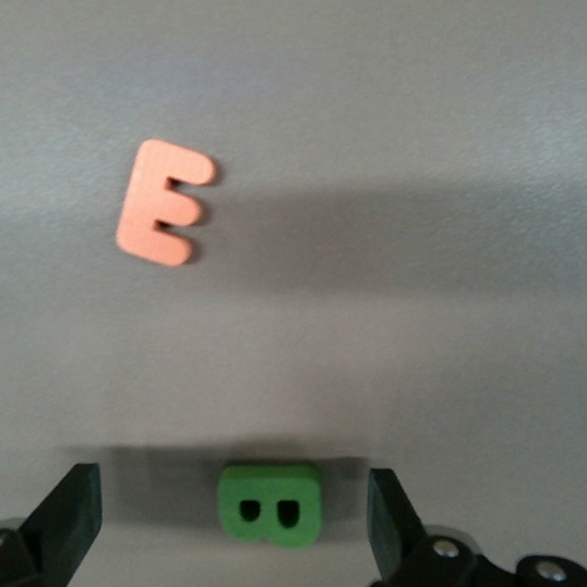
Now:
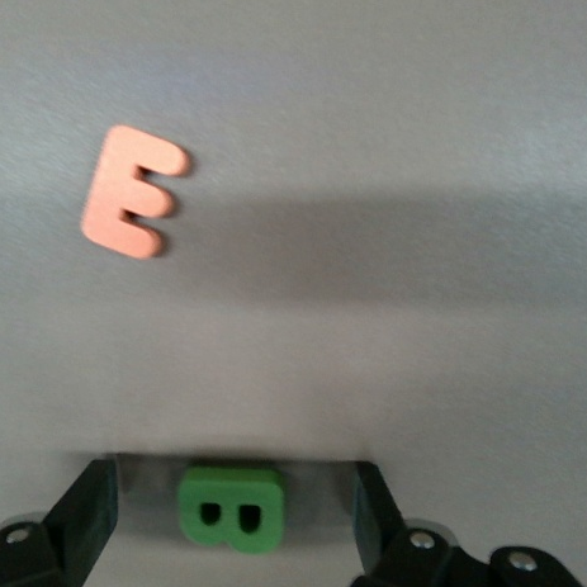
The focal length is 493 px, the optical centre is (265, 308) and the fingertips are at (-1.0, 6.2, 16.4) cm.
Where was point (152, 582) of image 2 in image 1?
[193, 580]
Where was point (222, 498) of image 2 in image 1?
[261, 495]
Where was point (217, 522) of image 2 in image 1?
[257, 519]
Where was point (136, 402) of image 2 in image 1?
[172, 404]
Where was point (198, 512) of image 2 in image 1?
[238, 509]
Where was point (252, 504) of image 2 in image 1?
[291, 499]
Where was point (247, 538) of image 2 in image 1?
[287, 532]
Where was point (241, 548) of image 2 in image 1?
[281, 543]
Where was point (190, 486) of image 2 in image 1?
[230, 484]
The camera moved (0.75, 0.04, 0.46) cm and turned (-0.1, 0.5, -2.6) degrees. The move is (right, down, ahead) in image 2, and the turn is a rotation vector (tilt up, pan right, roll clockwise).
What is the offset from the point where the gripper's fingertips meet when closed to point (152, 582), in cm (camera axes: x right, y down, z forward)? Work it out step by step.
Same point in image 1: (193, 580)
Lens distortion: small
With the camera's turn undone = (193, 580) rotated by (0.1, -0.5, 2.6) degrees = (176, 576)
Shift in x = 176 − 152 = 24 px
Pixels from centre = 176 − 265 = -89 px
Depth = (focal length × move right − pixels from centre × move ahead) / shift = (493 × 0.75 − (-89) × 0.46) / 24 = (369.75 − (-40.94)) / 24 = 410.69 / 24 = 17.1 cm
Right of the camera = (x − centre x) × depth / focal length = (152 − 265) × 17.1 / 493 = -3.9 cm
Down from the camera = (y − centre y) × depth / focal length = (582 − 308) × 17.1 / 493 = 9.5 cm
From the fingertips = (right, down, depth) − fingertips = (-3.9, 9.5, 17.1) − (-1.0, 6.2, 16.4) = (-2.9, 3.3, 0.7) cm
Between the fingers? no
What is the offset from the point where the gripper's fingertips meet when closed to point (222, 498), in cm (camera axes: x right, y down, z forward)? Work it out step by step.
Same point in image 1: (261, 495)
Lens distortion: small
With the camera's turn undone = (261, 495) rotated by (0.1, -0.5, 2.6) degrees = (248, 494)
Shift in x = 248 − 222 = 26 px
Pixels from centre = 248 − 265 = -17 px
Depth = (focal length × move right − pixels from centre × move ahead) / shift = (493 × 0.75 − (-17) × 0.46) / 26 = (369.75 − (-7.82)) / 26 = 377.57 / 26 = 14.5 cm
Right of the camera = (x − centre x) × depth / focal length = (222 − 265) × 14.5 / 493 = -1.3 cm
Down from the camera = (y − centre y) × depth / focal length = (498 − 308) × 14.5 / 493 = 5.6 cm
From the fingertips = (right, down, depth) − fingertips = (-1.3, 5.6, 14.5) − (-1.0, 6.2, 16.4) = (-0.3, -0.6, -1.9) cm
Between the fingers? yes
